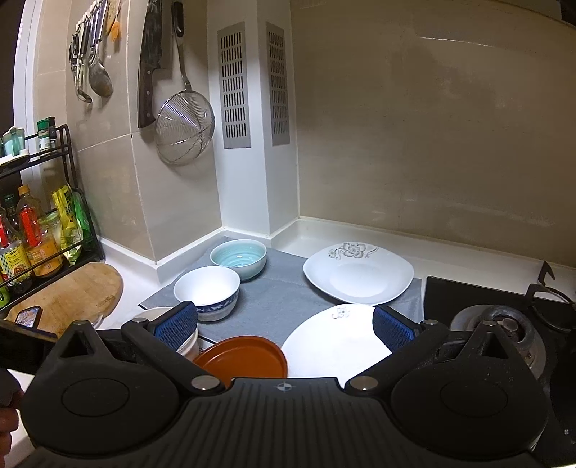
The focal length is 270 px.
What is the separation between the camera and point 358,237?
2.170ft

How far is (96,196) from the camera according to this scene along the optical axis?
578mm

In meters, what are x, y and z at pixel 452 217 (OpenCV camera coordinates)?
(0.381, -0.056, 0.536)

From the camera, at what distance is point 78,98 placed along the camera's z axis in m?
0.461

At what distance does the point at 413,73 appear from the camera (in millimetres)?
449

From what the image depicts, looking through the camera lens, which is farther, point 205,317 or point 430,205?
point 430,205

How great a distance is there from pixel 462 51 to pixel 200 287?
729 mm

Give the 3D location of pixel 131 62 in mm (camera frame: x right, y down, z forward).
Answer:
(-288, -328, 350)

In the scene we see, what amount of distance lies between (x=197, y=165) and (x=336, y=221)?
0.372 metres

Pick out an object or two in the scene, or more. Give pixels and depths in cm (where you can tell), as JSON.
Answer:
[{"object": "strainer", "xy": [184, 128], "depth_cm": 46.0}, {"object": "gas stove", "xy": [504, 324]}, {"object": "brown plate", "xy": [244, 360], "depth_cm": 34.4}]

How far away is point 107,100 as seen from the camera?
1.334ft

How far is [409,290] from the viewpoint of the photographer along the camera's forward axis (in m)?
0.480

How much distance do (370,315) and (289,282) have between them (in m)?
0.194

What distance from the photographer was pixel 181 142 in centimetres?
47.0

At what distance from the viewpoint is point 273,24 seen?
46.6 centimetres

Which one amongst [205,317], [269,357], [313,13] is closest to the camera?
[269,357]

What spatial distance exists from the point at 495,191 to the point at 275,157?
20.23 inches

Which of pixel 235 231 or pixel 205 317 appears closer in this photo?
pixel 205 317
